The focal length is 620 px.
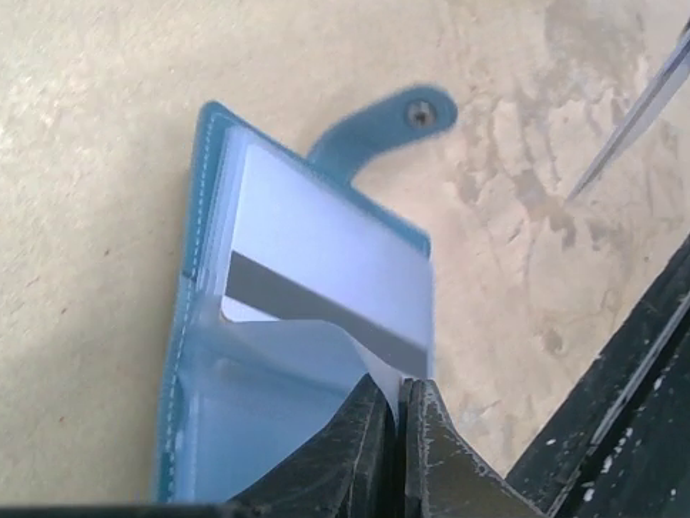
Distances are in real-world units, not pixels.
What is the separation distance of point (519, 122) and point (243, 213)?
7.50 inches

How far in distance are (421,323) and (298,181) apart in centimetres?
6.5

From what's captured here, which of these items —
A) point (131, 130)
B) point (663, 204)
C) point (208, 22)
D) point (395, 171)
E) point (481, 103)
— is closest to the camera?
point (131, 130)

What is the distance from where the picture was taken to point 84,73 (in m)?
0.194

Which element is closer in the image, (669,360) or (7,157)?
(7,157)

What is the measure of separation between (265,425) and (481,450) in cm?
10.1

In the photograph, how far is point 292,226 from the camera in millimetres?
185

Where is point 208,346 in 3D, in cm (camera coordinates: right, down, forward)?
(-3.4, 2.2, 16.2)

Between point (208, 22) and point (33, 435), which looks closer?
point (33, 435)

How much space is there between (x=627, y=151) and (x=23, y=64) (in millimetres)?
323

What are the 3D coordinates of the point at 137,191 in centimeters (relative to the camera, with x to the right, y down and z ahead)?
(-6.0, -1.9, 19.1)

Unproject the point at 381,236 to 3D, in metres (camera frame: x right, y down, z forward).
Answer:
(0.013, -0.008, 0.211)

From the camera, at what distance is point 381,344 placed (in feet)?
0.640

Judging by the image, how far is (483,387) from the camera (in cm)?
24.3

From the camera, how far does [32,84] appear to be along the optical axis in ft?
0.606

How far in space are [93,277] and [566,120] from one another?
26.6cm

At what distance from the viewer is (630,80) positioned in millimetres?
403

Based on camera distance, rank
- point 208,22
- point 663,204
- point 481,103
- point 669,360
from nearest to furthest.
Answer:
point 208,22
point 481,103
point 669,360
point 663,204

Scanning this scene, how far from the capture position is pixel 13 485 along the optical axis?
15.2 cm

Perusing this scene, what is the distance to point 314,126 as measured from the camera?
9.28 inches

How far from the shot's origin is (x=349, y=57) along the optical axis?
257mm

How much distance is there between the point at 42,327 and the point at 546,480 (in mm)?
196

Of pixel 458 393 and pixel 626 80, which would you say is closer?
pixel 458 393
